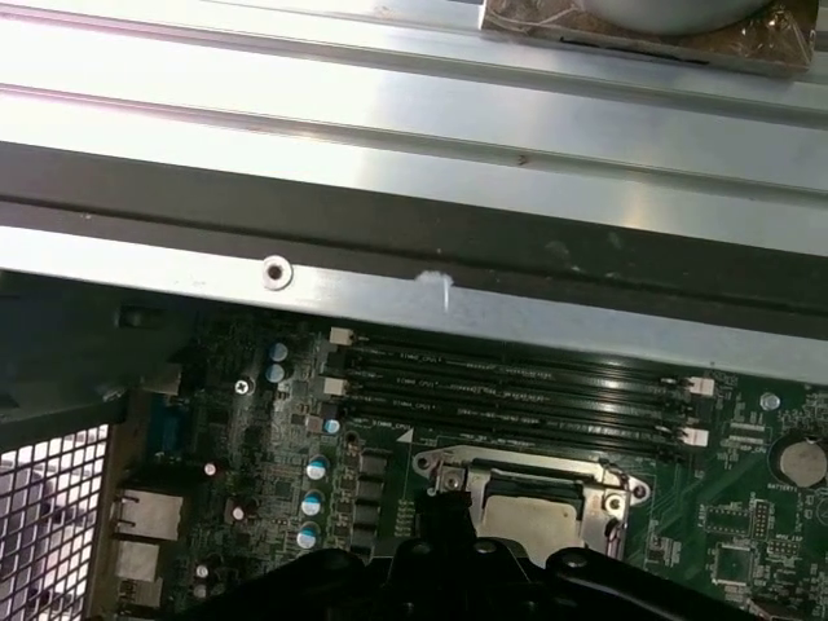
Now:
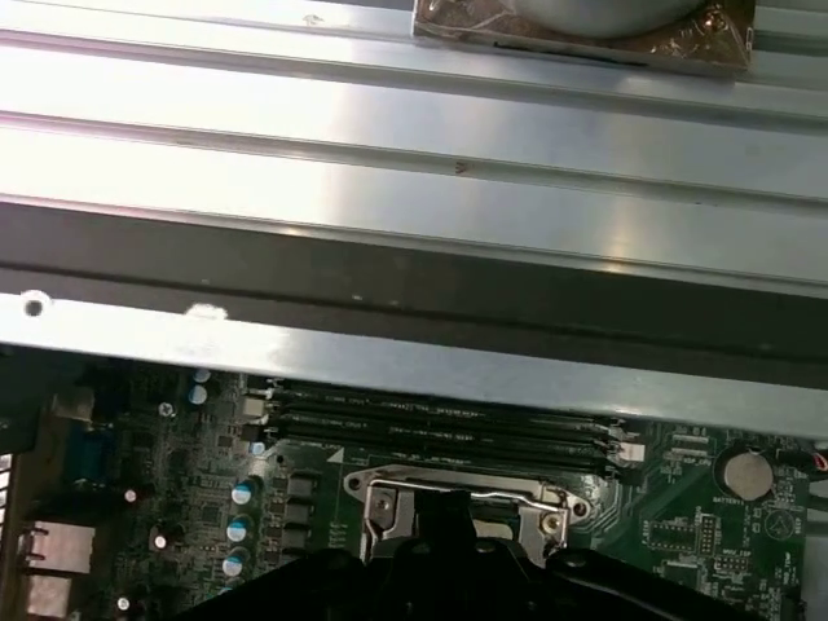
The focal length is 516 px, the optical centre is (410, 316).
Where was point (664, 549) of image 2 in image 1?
[719, 532]
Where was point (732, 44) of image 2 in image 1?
[795, 44]
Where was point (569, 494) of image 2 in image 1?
[630, 477]
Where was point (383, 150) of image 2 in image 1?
[450, 141]
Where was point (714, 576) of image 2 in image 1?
[767, 559]
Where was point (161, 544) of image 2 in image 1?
[238, 515]
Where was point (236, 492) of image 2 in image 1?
[310, 468]
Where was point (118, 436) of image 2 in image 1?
[194, 412]
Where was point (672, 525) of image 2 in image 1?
[727, 510]
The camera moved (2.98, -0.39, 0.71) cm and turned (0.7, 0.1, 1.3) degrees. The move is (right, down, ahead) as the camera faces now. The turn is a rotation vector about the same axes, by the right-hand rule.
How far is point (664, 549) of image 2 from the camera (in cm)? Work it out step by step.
Same point in image 1: (719, 532)
Lens distortion: small
Without the rotation = (719, 532) rotated by (-0.7, -0.1, -1.3) degrees = (724, 532)
Shift in x = 724 - 664 = 60 px
Pixels from centre = 724 - 410 = 314 px
Depth = (focal length * move right - pixels from centre * move ahead) / shift = (516 * 2.98 - 314 * 0.71) / 60 = (1537.68 - 222.94) / 60 = 1314.74 / 60 = 21.9 cm
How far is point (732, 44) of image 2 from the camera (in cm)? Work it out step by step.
Same point in image 1: (795, 44)
Lens distortion: small
Without the rotation = (795, 44) rotated by (-0.7, -0.1, -1.3) degrees = (785, 44)
Shift in x = 785 - 732 = 53 px
Pixels from centre = 785 - 410 = 375 px
Depth = (focal length * move right - pixels from centre * move ahead) / shift = (516 * 2.98 - 375 * 0.71) / 53 = (1537.68 - 266.25) / 53 = 1271.43 / 53 = 24.0 cm
